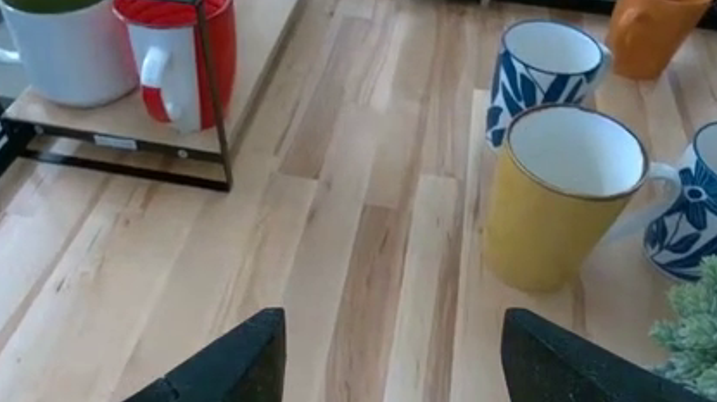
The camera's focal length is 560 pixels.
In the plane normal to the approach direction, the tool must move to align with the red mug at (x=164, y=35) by 139 mm to the left and 55 mm up.
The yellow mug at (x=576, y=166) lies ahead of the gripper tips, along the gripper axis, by 292 mm.
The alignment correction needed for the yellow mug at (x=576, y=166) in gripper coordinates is 148 mm to the right and 32 mm down.
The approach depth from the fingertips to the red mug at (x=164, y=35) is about 311 mm.
